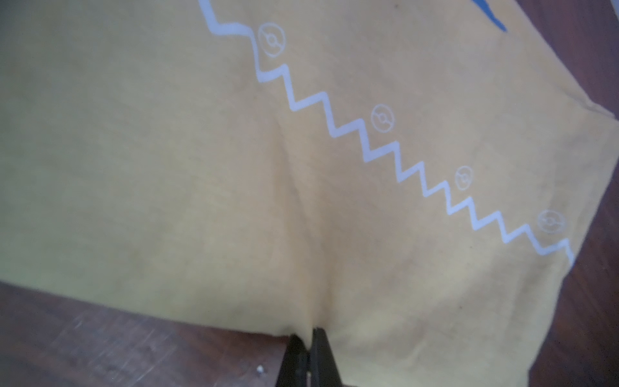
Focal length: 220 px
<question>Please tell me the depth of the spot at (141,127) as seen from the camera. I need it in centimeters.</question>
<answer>Maybe 8.2 cm.</answer>
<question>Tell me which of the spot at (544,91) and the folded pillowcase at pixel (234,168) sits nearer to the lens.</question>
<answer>the folded pillowcase at pixel (234,168)</answer>
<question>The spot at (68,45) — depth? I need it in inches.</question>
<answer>Roughly 3.0 in.</answer>
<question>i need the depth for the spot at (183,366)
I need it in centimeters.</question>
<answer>I'd say 8.8 cm.</answer>
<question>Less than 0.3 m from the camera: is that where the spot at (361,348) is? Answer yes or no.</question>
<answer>yes</answer>
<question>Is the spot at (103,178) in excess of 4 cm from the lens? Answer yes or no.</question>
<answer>yes</answer>
